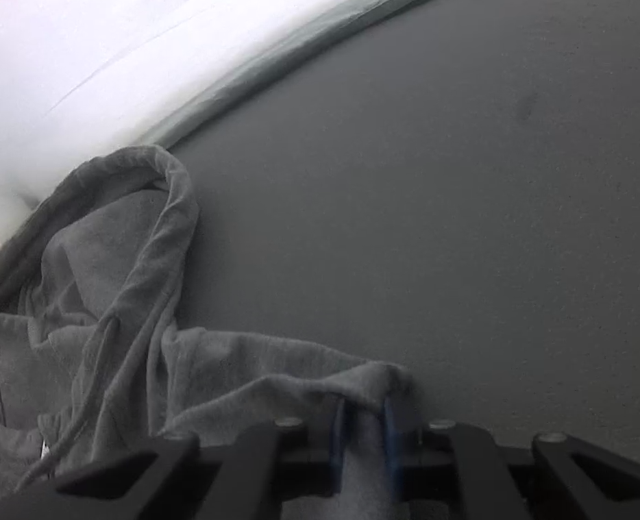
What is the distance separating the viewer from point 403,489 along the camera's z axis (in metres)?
0.09

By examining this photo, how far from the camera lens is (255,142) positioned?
0.32 meters

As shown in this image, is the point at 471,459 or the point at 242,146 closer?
the point at 471,459

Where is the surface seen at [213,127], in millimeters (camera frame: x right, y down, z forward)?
(-80, -98, 364)

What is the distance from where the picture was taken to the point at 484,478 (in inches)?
2.84

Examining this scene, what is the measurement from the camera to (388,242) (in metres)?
0.22

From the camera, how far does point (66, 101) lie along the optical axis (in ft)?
1.08

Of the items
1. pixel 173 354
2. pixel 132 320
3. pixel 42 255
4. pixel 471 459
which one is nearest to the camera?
pixel 471 459

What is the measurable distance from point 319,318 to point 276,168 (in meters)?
0.12

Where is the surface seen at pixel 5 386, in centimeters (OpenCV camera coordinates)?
(-18.8, 7.2, 25.3)

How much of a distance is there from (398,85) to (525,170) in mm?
116

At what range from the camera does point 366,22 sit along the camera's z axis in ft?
1.19

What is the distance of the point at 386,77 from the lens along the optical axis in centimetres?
30.4

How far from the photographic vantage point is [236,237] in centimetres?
26.9

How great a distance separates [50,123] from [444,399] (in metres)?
0.34

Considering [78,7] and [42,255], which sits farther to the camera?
[42,255]

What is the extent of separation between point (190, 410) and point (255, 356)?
3.3cm

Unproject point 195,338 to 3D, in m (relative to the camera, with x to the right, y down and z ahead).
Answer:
(-0.049, 0.031, 0.196)

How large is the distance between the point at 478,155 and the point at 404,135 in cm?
4.7

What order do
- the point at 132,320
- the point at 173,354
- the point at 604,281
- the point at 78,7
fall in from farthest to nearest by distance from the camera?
the point at 78,7 → the point at 132,320 → the point at 173,354 → the point at 604,281

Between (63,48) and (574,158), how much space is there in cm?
32.0

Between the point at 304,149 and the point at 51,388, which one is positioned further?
the point at 304,149

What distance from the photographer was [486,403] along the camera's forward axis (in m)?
0.15
